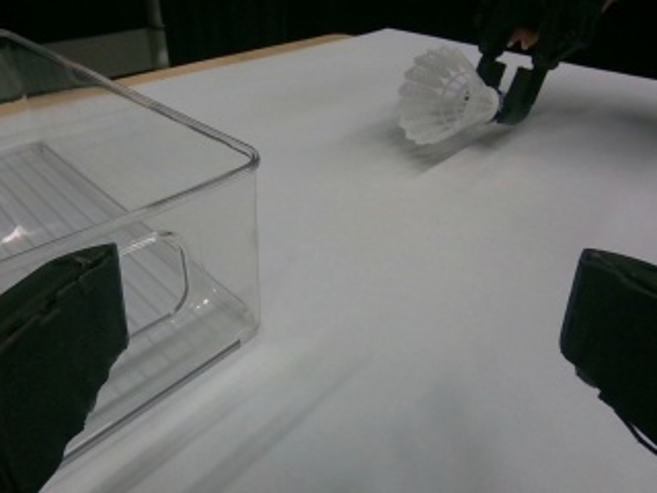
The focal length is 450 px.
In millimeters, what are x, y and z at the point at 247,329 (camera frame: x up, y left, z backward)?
(-34, 33, -180)

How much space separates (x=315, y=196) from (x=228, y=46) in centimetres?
161.4

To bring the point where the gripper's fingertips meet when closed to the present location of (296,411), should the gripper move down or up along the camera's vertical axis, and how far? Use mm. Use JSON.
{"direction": "down", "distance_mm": 57}

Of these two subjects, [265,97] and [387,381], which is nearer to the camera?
[387,381]

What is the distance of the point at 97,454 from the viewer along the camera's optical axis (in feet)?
0.454

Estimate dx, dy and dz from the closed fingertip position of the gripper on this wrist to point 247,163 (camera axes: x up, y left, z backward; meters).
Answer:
(0.027, 0.028, -0.023)

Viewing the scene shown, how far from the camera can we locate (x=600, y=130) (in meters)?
0.397

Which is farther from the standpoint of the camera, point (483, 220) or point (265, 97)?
point (265, 97)

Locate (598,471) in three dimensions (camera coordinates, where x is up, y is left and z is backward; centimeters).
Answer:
(-7.4, -8.8, -15.0)

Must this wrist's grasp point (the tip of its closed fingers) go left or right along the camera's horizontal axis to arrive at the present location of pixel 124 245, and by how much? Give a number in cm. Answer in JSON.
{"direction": "left", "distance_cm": 5.6}

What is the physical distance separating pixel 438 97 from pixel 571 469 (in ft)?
0.812

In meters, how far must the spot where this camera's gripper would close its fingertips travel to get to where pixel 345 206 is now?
0.160

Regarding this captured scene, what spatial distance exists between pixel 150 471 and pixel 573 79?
0.571m

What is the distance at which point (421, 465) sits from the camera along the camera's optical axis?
0.480 ft

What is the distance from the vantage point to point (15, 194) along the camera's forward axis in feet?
0.850

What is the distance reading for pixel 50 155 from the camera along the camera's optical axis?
30.0cm

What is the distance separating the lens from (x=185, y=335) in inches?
5.99

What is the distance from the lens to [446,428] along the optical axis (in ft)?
0.518

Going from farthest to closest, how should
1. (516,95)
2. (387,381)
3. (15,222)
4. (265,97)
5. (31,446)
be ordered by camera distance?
(265,97) > (516,95) > (15,222) > (387,381) > (31,446)

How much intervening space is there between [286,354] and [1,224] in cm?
18.1

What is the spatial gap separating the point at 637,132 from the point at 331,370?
0.376 meters

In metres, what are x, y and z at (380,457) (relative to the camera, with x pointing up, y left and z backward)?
(-0.069, -0.017, -0.147)

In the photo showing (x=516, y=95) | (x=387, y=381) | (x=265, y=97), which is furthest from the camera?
(x=265, y=97)

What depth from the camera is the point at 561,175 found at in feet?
1.052

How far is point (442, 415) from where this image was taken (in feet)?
0.530

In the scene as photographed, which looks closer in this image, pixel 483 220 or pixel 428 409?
pixel 428 409

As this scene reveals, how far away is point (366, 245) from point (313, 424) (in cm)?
10.8
